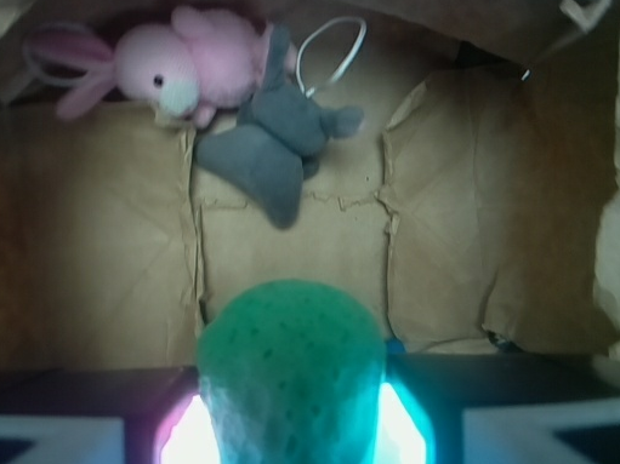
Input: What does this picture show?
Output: A pink plush bunny and a grey plush toy lie on creased brown paper or cardboard, with a rounded green object close to the camera at the bottom.
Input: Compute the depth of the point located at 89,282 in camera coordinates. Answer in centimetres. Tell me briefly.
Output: The point located at 89,282 sits about 19.8 cm away.
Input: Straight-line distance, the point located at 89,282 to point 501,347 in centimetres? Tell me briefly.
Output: I get 22.7 cm.
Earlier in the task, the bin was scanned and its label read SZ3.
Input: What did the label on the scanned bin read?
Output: SZ3
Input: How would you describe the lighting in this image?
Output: The scene is dim overall, with a bright glow near the bottom edge.
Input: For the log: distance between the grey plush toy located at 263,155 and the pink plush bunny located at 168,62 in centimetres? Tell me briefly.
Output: My estimate is 5.6 cm.
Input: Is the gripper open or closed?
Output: It can't be told clearly
